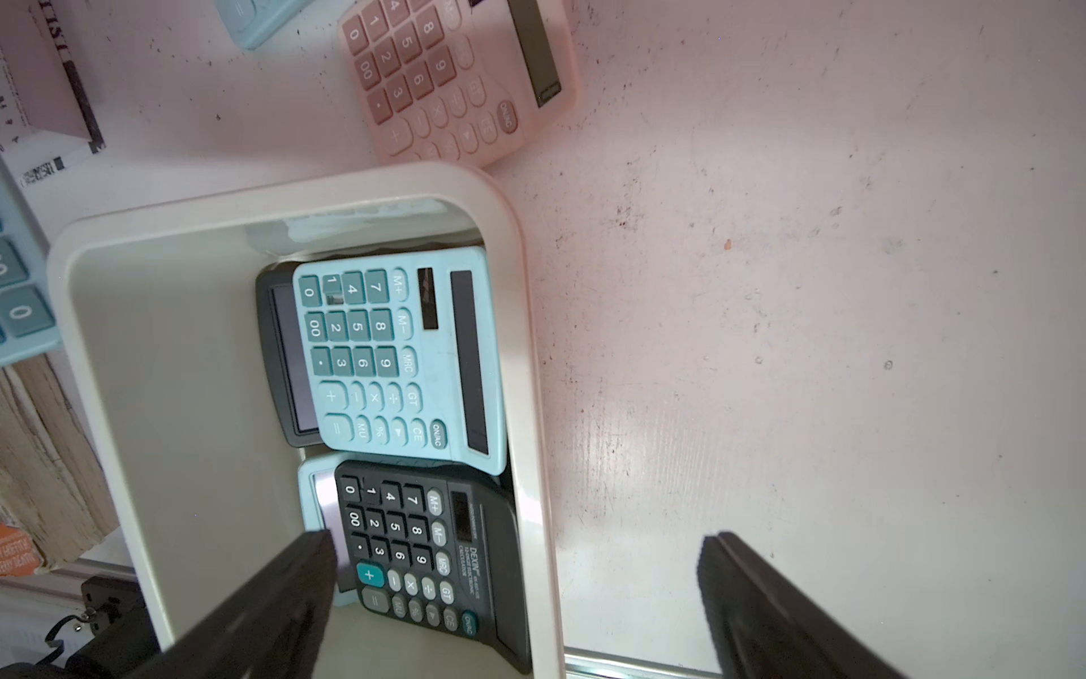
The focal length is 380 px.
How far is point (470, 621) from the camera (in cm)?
26.0
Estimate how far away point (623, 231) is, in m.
0.259
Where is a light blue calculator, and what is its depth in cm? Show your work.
Position in the image: (393, 314)
Opposite edges: (389, 254), (409, 456)
Size in the image = √((409 − 389)² + (456 − 254)²) = 203 px
Actual size ≈ 12.0 cm
Distance = focal length × actual size ÷ size in the image = 380 × 12.0 ÷ 203 = 22.5 cm
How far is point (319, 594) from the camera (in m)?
0.090
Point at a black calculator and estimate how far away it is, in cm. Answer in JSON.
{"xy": [427, 519], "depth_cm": 25.6}
